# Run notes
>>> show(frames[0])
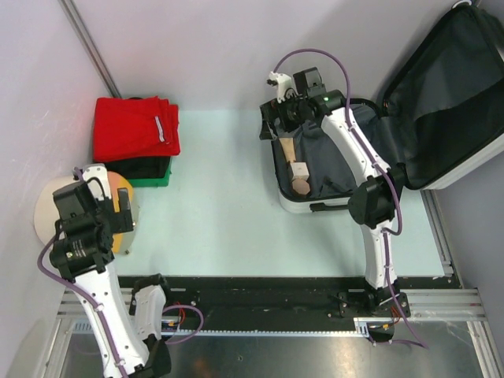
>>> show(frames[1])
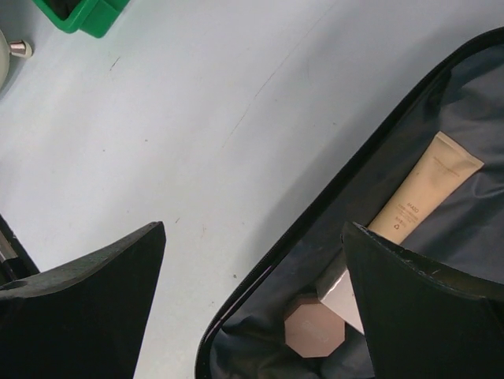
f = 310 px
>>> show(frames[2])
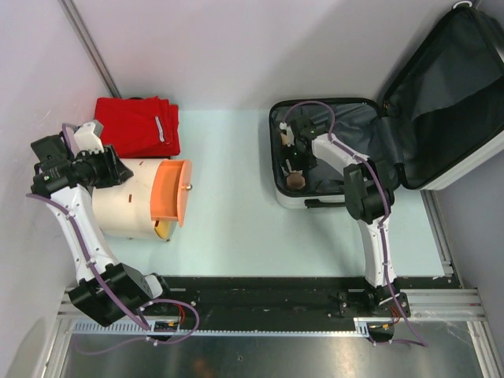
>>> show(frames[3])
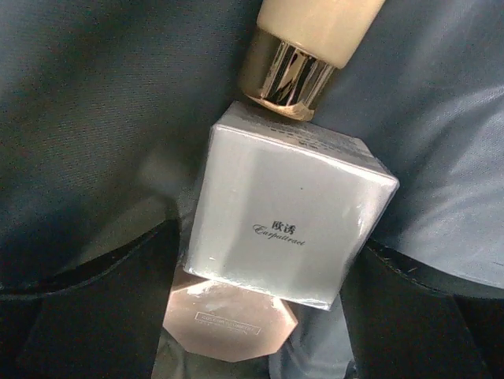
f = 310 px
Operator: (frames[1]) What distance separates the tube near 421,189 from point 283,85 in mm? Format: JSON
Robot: {"estimate_mm": 193}
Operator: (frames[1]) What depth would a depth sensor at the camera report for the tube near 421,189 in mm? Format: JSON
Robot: {"estimate_mm": 309}
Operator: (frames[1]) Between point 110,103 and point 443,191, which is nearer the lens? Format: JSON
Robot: {"estimate": "point 443,191"}
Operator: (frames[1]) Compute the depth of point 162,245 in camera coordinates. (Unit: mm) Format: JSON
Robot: {"estimate_mm": 146}
